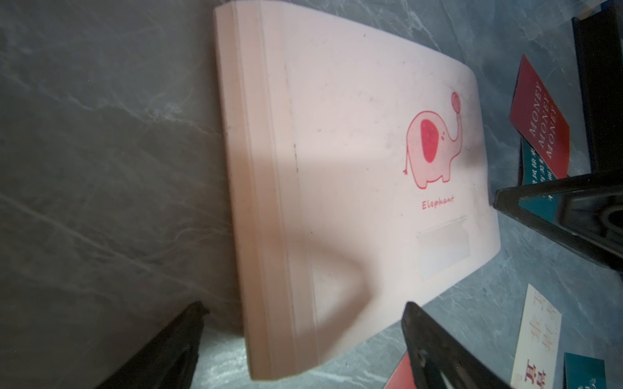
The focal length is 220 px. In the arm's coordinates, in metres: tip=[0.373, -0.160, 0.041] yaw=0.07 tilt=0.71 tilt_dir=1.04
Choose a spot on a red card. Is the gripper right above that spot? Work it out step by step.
Red card: pixel (537, 119)
Where the gripper would land: (305, 314)
Error right in the image ≈ 0.318 m
Error up in the image ≈ 0.145 m
Image right, in the arm's axes = (cos(yaw), sin(yaw)) = (cos(0.07), sin(0.07)) = (0.998, 0.070)
Image up, in the arm's axes = (-sin(yaw), cos(yaw)) = (-0.070, 0.998)
Move = error right × image right + error up × image up = 0.318 × (0.998, 0.070) + 0.145 × (-0.070, 0.998) = (0.307, 0.167) m
Goal = tip + move = (0.373, -0.160) + (0.307, 0.167) = (0.680, 0.007) m
Length of the move = √(0.307² + 0.167²) = 0.349 m
Lined up (within 0.02 m)? 0.349 ≥ 0.02, so no
